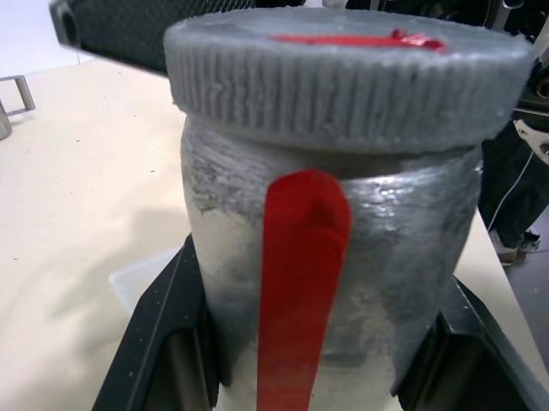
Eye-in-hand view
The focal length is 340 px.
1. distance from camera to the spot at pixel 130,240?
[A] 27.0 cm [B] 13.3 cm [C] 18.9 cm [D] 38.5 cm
A
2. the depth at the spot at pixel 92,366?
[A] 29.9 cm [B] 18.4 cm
B
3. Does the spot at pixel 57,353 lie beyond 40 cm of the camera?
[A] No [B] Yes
A
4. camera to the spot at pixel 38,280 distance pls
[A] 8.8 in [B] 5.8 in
A
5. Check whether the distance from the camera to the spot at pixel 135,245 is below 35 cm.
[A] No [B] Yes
B
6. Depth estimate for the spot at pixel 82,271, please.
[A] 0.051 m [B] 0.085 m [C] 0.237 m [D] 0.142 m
C
